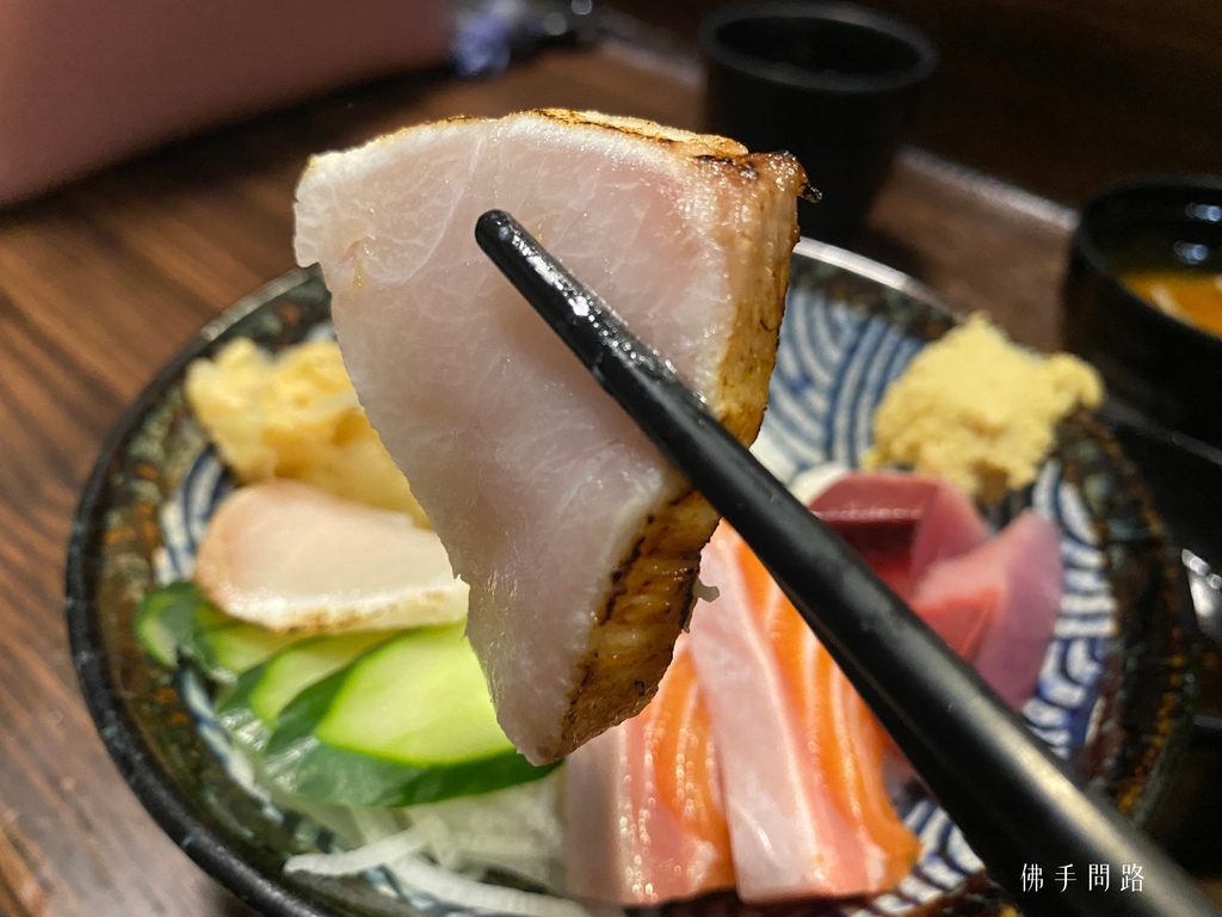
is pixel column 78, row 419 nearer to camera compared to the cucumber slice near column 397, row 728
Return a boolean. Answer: false
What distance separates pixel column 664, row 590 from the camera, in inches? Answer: 6.0 inches
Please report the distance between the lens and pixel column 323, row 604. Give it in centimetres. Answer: 22.4 centimetres
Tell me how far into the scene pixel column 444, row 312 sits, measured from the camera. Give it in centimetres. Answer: 16.6 centimetres
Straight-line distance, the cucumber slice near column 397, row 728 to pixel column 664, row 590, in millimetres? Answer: 75 millimetres
